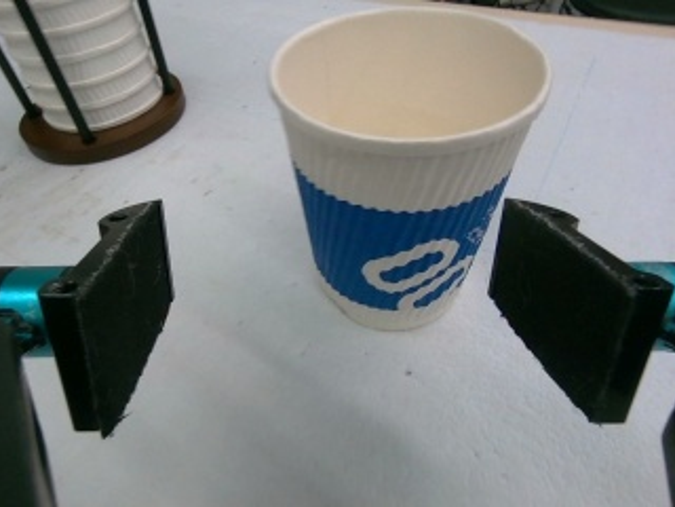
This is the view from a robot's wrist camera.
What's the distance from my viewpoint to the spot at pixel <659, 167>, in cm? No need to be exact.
Depth: 24 cm.
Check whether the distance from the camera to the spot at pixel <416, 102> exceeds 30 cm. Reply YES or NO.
NO.
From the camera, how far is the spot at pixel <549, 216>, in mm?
95 mm from the camera.
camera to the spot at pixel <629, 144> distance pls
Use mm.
Close to 251 mm.
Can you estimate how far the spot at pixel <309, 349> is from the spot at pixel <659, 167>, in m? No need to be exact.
It comes to 0.20 m.
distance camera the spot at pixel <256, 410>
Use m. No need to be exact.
Roughly 0.15 m.
